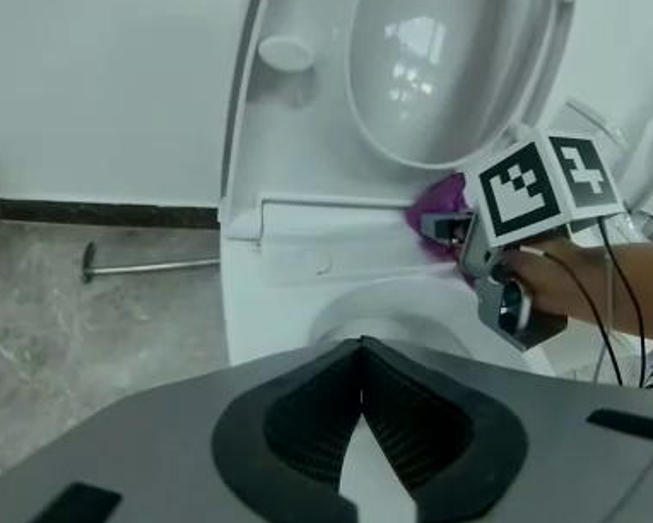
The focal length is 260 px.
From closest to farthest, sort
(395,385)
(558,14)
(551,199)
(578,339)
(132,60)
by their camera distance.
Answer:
(395,385), (551,199), (558,14), (132,60), (578,339)

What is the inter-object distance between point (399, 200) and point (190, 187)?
61.1 cm

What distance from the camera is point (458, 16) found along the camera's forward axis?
0.631 ft

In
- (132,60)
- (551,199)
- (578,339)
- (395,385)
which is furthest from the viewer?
(578,339)

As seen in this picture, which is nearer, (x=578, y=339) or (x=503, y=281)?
(x=503, y=281)

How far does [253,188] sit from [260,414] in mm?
228

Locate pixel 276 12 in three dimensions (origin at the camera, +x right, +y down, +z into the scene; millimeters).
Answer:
(-42, -176, 134)

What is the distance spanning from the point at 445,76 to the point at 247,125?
25.2 centimetres

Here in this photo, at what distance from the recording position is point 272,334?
8.89 inches

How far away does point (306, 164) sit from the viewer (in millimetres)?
248

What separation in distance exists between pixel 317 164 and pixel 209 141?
1.558ft

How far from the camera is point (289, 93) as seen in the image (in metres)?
0.18

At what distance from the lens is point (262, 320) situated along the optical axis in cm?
23.1

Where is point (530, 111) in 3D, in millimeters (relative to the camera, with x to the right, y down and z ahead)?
(290, -202, 261)

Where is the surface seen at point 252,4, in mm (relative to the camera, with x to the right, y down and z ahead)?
(-60, -179, 128)

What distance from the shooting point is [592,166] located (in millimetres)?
116

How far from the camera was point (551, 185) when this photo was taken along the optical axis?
119mm

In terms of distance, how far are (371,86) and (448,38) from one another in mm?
117

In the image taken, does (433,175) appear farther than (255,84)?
Yes

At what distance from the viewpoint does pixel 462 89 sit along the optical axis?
0.27 meters

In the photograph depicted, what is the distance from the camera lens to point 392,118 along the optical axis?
27.9 centimetres

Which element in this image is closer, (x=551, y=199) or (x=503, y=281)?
(x=551, y=199)

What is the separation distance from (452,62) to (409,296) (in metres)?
0.29
